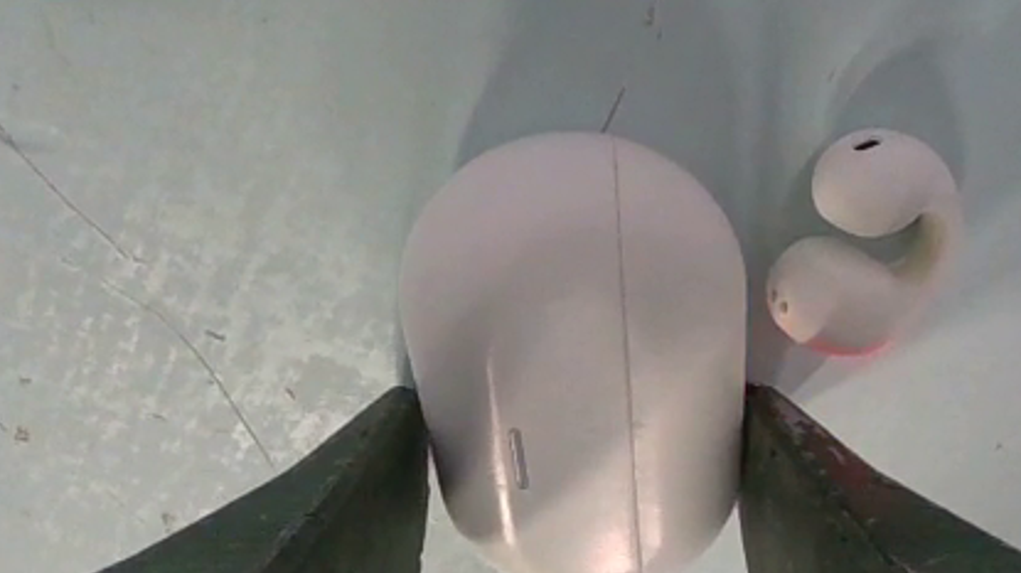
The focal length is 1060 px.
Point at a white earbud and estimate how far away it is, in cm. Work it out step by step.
Location: (840, 296)
Edges: (823, 353), (914, 141)
Span in pixels = sqrt((914 - 823)^2 + (353 - 141)^2) = 231 px
Actual span ≈ 2.7 cm
Distance = focal length * actual span / span in pixels = 1060 * 2.7 / 231 = 12.4 cm
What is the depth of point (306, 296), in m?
0.14
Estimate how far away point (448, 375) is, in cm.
12.6
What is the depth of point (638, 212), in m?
0.12
